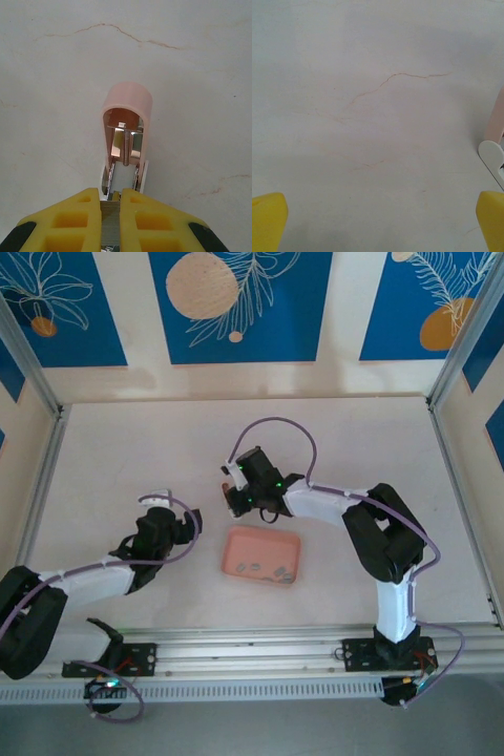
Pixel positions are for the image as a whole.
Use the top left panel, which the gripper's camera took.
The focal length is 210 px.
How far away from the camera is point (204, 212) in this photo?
0.137 meters

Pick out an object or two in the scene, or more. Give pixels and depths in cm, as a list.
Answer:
- stapler (126,113): 8.9 cm

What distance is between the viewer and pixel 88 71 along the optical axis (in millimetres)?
169

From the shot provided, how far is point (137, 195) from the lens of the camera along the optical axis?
0.276ft

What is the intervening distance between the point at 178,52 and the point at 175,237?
5.56 inches

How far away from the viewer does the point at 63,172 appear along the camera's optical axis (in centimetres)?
15.2

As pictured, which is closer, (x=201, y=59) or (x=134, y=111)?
(x=134, y=111)

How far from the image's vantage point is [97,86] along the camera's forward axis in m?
0.165

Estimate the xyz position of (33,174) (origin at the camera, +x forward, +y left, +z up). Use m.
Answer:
(0.154, 0.072, -0.037)

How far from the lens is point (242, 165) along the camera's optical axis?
5.58 inches

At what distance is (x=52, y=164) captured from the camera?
0.505 ft

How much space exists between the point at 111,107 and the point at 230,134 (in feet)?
0.327

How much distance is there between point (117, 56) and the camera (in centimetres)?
17.0

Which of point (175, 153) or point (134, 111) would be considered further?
point (175, 153)

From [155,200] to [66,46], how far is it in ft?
0.501

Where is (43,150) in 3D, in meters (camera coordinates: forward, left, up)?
(0.157, 0.065, -0.019)

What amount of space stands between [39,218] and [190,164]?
108mm

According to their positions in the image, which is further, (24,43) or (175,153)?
(24,43)
